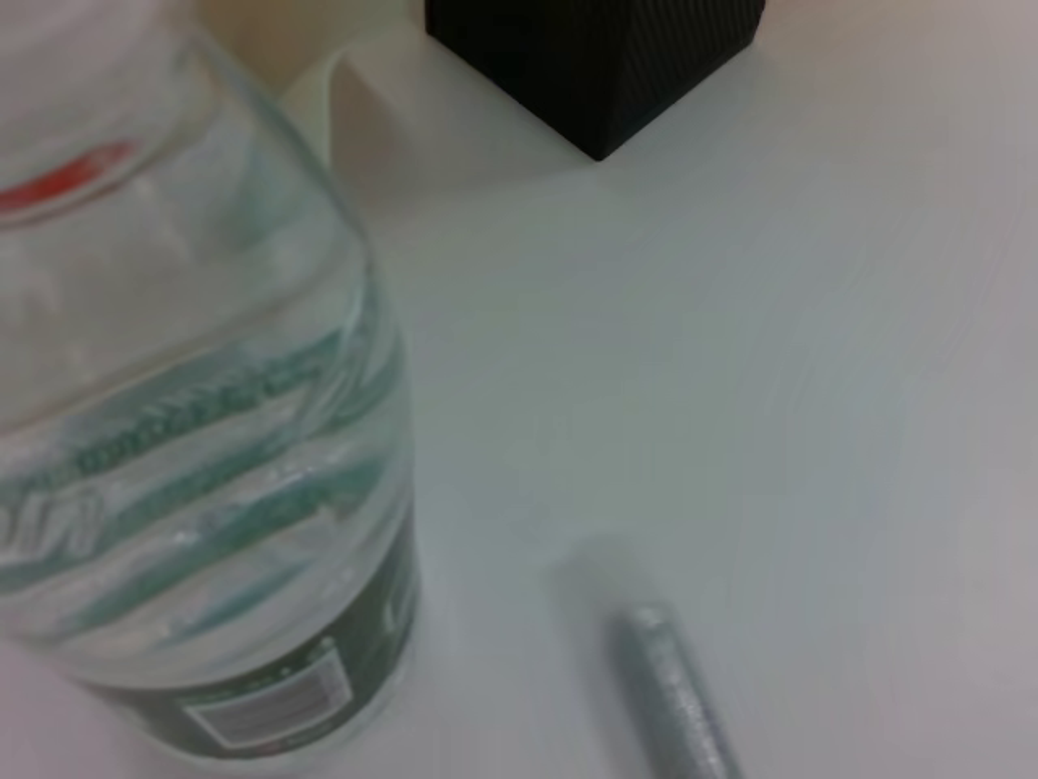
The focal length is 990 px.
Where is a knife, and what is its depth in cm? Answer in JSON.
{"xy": [673, 690], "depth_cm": 20.4}
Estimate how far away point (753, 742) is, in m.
0.201
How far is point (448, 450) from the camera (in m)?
0.228
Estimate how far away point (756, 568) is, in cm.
21.8
